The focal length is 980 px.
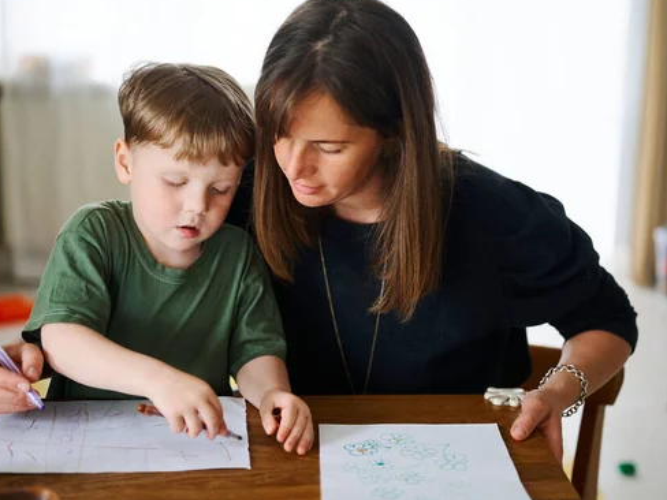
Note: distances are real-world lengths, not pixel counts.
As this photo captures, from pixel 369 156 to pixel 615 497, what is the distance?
4.86 ft

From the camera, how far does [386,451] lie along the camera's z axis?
1.07 m

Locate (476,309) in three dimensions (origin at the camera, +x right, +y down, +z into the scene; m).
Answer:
(0.21, 0.09, 1.41)

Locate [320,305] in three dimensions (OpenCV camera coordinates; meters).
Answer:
(-0.02, 0.08, 1.42)

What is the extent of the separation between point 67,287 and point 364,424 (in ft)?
1.27

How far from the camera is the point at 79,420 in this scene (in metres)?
1.13

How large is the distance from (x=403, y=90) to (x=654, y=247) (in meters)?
3.19

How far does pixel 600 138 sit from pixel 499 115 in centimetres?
45

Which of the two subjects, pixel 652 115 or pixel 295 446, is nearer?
pixel 295 446

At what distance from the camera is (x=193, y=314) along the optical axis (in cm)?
126

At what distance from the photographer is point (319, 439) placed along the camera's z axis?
43.4 inches

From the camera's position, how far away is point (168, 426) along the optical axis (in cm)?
112

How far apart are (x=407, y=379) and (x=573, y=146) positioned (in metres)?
2.92

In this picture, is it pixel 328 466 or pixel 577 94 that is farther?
pixel 577 94

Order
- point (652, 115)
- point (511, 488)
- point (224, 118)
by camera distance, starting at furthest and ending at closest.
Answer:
1. point (652, 115)
2. point (224, 118)
3. point (511, 488)

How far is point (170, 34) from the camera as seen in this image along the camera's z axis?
3.83m

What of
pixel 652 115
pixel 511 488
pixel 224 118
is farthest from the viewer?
pixel 652 115

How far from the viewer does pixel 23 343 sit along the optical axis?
118 cm

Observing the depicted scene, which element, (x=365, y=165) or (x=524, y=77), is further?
(x=524, y=77)

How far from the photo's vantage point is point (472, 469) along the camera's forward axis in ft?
3.42

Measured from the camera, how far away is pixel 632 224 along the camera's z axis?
4.18 m

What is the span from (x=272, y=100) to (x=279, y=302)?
1.18ft

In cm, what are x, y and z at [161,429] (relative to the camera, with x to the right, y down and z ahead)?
(-19, 20, 111)
